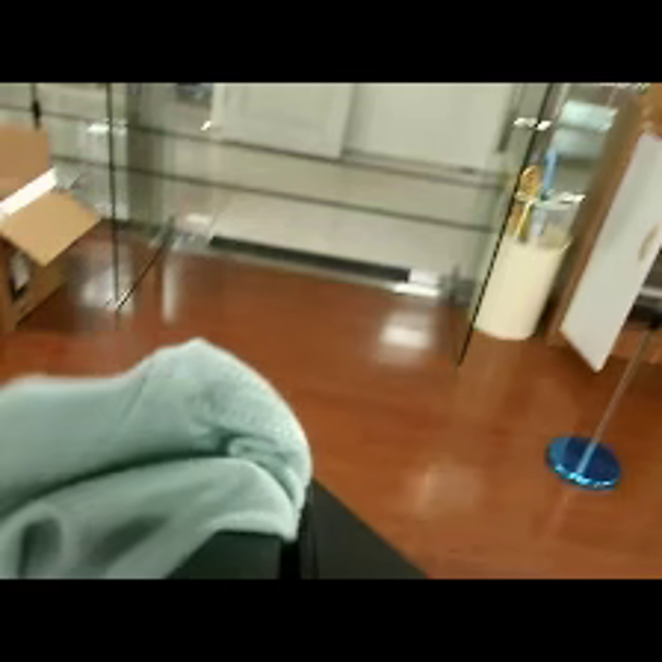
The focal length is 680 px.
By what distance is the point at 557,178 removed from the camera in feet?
3.956

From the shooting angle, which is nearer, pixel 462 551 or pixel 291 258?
pixel 462 551

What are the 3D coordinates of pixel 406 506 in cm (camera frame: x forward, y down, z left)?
(93.1, 19.1, -16.3)

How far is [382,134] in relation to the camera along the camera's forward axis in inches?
50.22

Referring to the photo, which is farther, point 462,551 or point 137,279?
point 137,279

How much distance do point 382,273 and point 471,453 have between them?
0.520 m

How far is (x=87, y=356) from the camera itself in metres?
1.111

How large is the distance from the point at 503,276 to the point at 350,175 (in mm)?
355

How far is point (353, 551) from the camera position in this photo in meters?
0.144

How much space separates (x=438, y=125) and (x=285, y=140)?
0.290 meters

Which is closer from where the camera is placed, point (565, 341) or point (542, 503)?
point (542, 503)

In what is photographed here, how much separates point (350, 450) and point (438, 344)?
355 millimetres

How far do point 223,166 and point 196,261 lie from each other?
0.196m

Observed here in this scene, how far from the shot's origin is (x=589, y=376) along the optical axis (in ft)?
4.024

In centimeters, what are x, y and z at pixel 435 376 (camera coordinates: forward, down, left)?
(117.8, 1.6, -25.8)

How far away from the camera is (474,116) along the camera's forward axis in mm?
1227

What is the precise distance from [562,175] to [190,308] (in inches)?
27.84

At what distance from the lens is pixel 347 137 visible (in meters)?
1.288

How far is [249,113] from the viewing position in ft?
4.237

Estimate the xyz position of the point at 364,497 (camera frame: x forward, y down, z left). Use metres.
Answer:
(0.934, 0.180, -0.107)

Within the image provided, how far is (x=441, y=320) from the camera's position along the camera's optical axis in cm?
132.2
